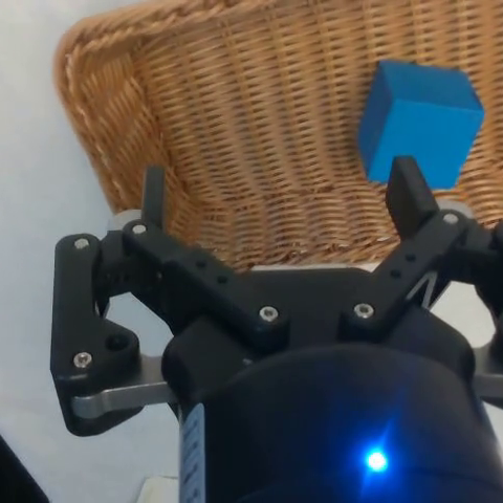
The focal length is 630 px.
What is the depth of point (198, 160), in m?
0.42
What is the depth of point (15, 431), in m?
0.68
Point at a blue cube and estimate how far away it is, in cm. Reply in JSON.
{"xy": [417, 122], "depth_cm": 33.7}
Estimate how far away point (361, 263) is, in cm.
41.0
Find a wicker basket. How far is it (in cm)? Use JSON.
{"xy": [211, 105], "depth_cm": 39.5}
